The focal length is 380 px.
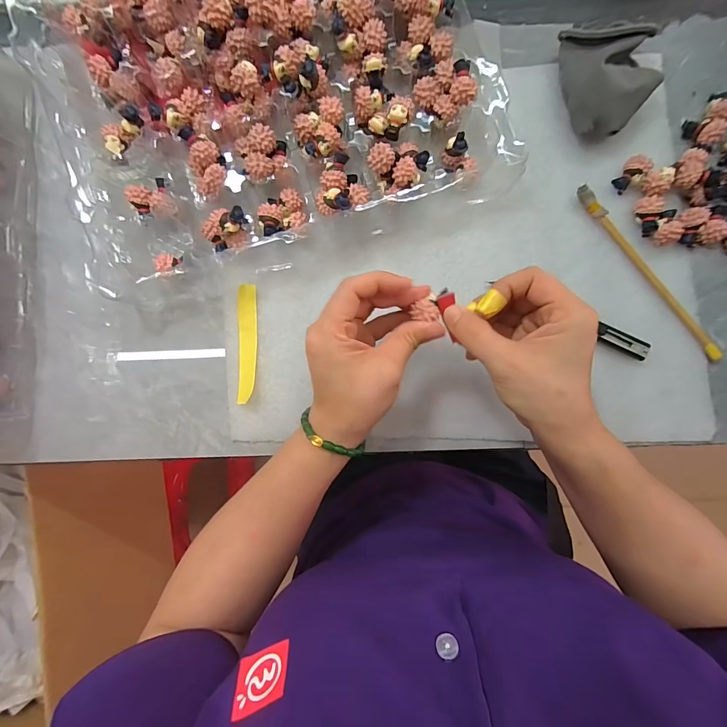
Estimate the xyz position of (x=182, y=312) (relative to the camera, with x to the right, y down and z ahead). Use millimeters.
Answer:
(-161, -45, 336)

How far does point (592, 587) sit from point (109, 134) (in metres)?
0.464

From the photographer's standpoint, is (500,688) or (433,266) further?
(433,266)

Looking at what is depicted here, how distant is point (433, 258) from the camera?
1.097ft

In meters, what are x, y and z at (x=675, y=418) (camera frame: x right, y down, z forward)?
(0.262, 0.046, 0.318)

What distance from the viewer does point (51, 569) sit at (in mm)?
374

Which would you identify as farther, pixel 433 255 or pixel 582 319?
pixel 433 255

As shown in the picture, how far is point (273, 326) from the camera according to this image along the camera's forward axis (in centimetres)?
33.1

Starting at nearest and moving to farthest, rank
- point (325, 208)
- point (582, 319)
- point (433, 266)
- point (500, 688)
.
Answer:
point (500, 688) < point (582, 319) < point (325, 208) < point (433, 266)

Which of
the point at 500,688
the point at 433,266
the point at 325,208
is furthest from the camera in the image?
the point at 433,266

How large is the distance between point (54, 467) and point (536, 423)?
0.453 meters

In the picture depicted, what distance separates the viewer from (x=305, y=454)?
0.832 ft

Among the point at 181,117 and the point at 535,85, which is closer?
the point at 181,117

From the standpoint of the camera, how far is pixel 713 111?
33.4 cm

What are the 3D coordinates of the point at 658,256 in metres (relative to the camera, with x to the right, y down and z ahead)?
(0.260, -0.094, 0.333)

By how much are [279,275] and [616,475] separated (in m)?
0.290

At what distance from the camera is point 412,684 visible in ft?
0.583

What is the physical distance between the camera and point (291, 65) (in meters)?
0.290

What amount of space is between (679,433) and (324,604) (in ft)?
1.029

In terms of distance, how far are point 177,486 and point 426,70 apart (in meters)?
0.739

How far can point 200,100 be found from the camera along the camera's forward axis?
0.312 metres

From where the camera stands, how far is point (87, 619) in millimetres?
390

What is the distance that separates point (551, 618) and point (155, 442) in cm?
31.7
